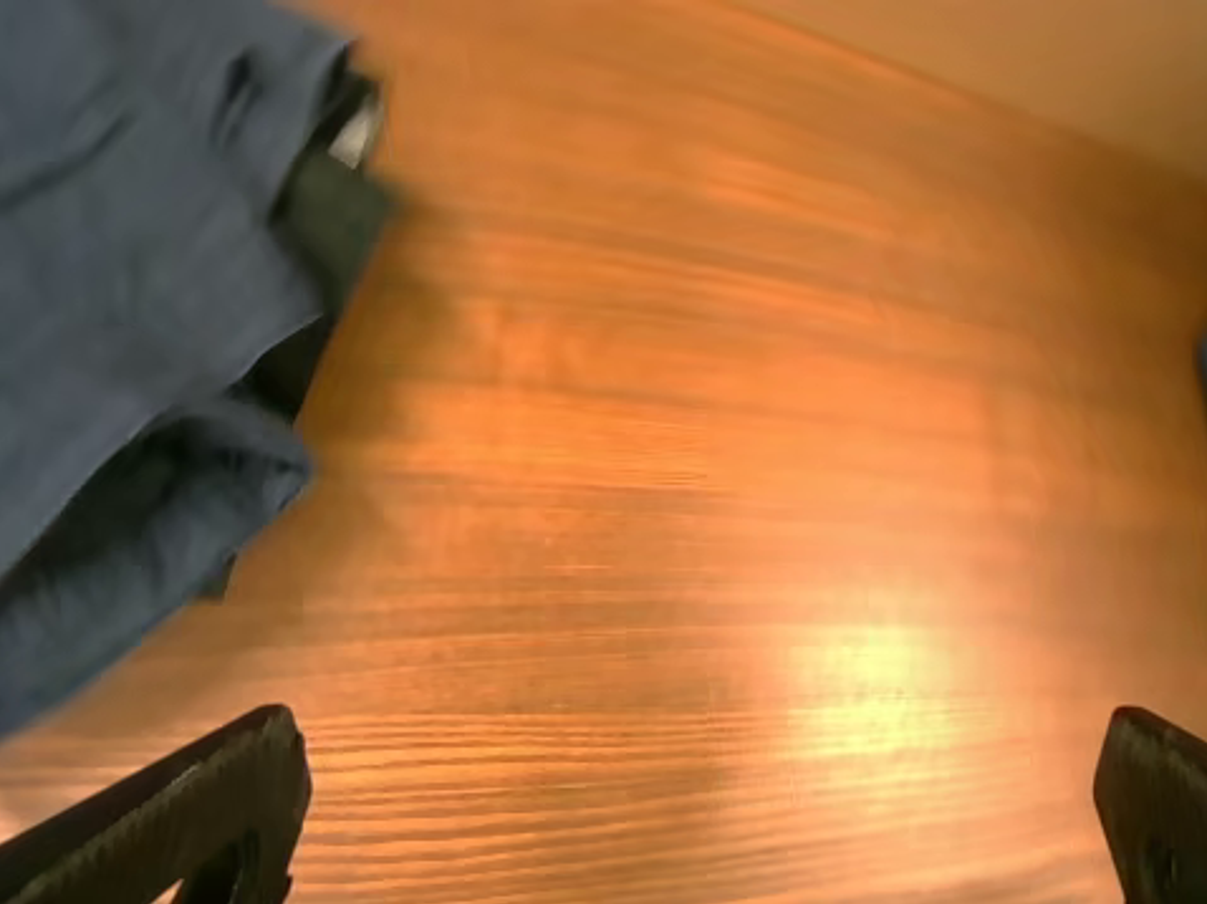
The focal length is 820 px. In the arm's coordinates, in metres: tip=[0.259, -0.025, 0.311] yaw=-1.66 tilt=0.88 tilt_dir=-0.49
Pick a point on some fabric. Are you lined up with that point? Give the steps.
Fabric: pixel (109, 114)
Going straight down, the gripper lands at: (398, 739)
Error right in the picture ≈ -0.135 m
Error up in the picture ≈ 0.205 m
Picture right, in the arm's axes = (cos(yaw), sin(yaw)) = (cos(-1.66), sin(-1.66)) = (-0.089, -0.996)
Picture up, in the arm's axes = (-sin(yaw), cos(yaw)) = (0.996, -0.089)
Move = error right × picture right + error up × picture up = -0.135 × (-0.089, -0.996) + 0.205 × (0.996, -0.089) = (0.216, 0.116) m
Target = tip + move = (0.259, -0.025) + (0.216, 0.116) = (0.475, 0.091) m
Distance to move = √(0.216² + 0.116²) = 0.245 m
Lined up (within 0.02 m)? 0.245 ≥ 0.02, so no
